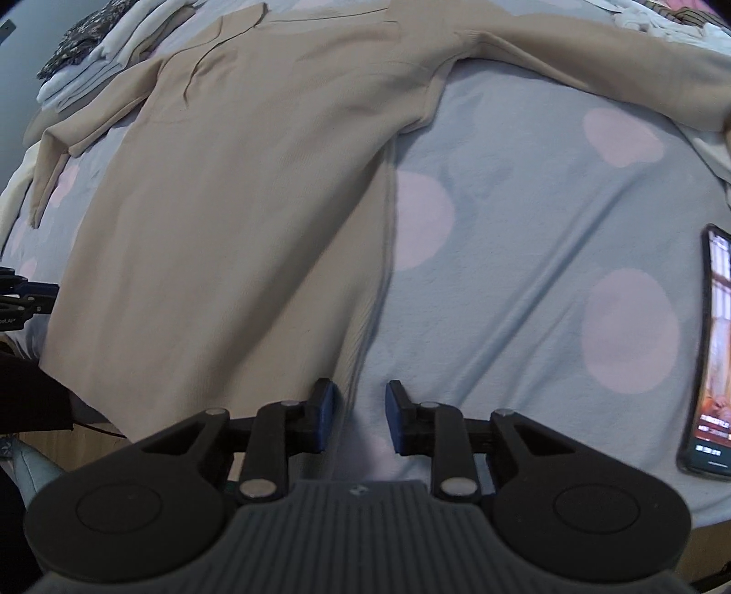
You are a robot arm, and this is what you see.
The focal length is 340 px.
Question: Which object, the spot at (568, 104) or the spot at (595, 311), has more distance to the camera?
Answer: spot at (568, 104)

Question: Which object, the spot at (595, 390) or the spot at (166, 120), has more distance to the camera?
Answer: spot at (166, 120)

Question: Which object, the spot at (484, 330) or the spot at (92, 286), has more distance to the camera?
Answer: spot at (92, 286)

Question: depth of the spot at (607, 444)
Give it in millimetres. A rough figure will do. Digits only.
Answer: 127

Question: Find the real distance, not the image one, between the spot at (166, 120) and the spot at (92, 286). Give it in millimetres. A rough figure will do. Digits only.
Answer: 181

